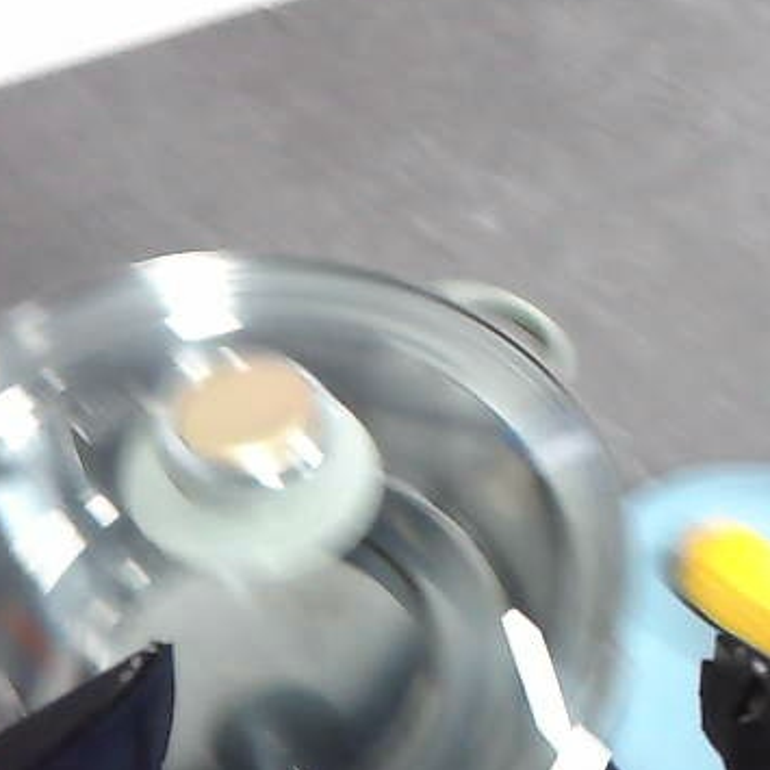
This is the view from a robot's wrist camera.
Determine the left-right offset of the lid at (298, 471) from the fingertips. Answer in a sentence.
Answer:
Taken left-right from the claw, the lid at (298, 471) is located 1.5 in to the left.
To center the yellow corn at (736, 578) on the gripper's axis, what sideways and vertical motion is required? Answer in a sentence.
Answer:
To line the gripper up with the yellow corn at (736, 578) in its own frame, it should move 5.1 in to the right and 4.8 in down.
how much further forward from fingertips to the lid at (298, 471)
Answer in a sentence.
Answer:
Moving straight along its axis, the tool tip reaches the level of the lid at (298, 471) after 5.1 in.
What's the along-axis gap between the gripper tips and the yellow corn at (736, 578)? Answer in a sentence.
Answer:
Projected onto the approach axis, the distance from the fingertips to the yellow corn at (736, 578) comes to 10.7 in.
